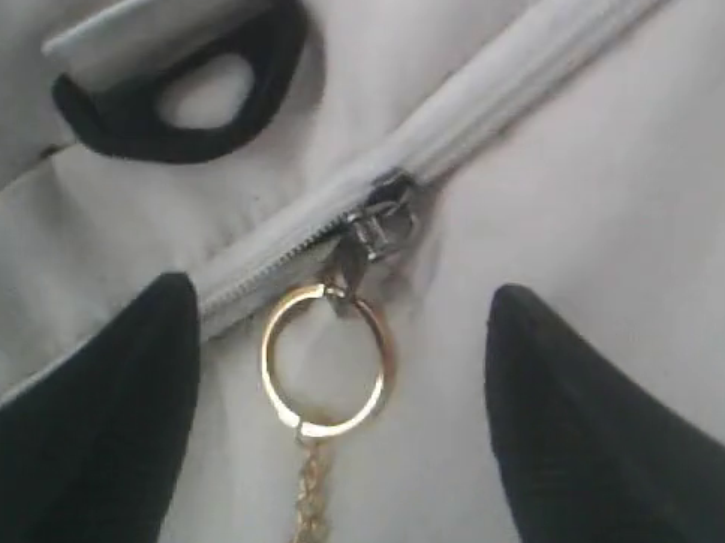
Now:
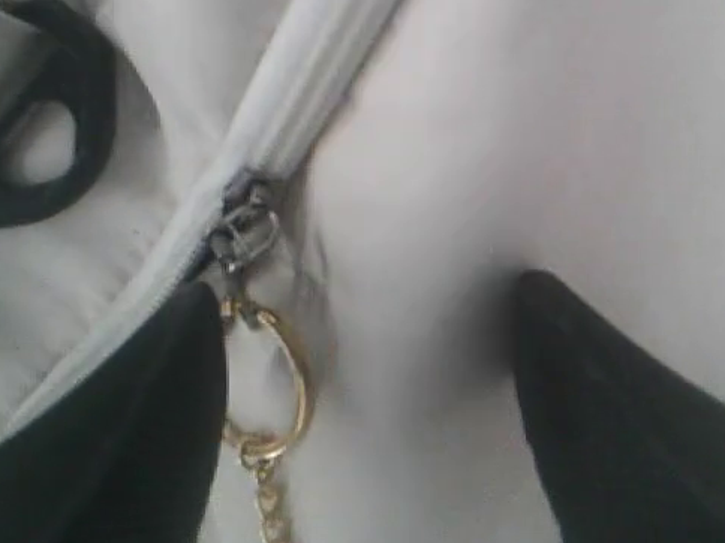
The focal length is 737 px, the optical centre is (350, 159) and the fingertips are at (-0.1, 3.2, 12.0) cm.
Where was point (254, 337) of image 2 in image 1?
[339, 322]
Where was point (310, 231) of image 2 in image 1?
[430, 239]
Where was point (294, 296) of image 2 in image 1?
[389, 293]
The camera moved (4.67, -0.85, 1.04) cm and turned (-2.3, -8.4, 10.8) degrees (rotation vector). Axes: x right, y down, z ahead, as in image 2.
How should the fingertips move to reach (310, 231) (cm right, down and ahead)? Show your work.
Same point in image 1: (430, 239)
Lens distortion: small
Without the rotation = (430, 239) rotated by (2.3, 8.4, -10.8) degrees = (552, 184)
Shift in x = 552 - 310 = 242 px
Pixels from centre = 552 - 350 = 202 px
Depth = (focal length * move right - pixels from centre * move ahead) / shift = (737 * 4.67 - 202 * 1.04) / 242 = (3441.79 - 210.08) / 242 = 3231.71 / 242 = 13.4 cm
Right of the camera = (x - centre x) * depth / focal length = (310 - 350) * 13.4 / 737 = -0.7 cm
Down from the camera = (y - centre y) * depth / focal length = (231 - 159) * 13.4 / 737 = 1.3 cm
Offset = (right, down, depth) - fingertips = (-0.7, 1.3, 13.4) - (-0.1, 3.2, 12.0) = (-0.6, -1.9, 1.4) cm
Between the fingers? no
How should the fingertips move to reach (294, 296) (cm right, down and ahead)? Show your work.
Same point in image 1: (389, 293)
Lens distortion: small
Without the rotation = (389, 293) rotated by (2.3, 8.4, -10.8) degrees = (520, 245)
Shift in x = 520 - 294 = 226 px
Pixels from centre = 520 - 350 = 170 px
Depth = (focal length * move right - pixels from centre * move ahead) / shift = (737 * 4.67 - 170 * 1.04) / 226 = (3441.79 - 176.8) / 226 = 3264.99 / 226 = 14.4 cm
Right of the camera = (x - centre x) * depth / focal length = (294 - 350) * 14.4 / 737 = -1.1 cm
Down from the camera = (y - centre y) * depth / focal length = (296 - 159) * 14.4 / 737 = 2.7 cm
Offset = (right, down, depth) - fingertips = (-1.1, 2.7, 14.4) - (-0.1, 3.2, 12.0) = (-1.0, -0.5, 2.4) cm
Between the fingers? no
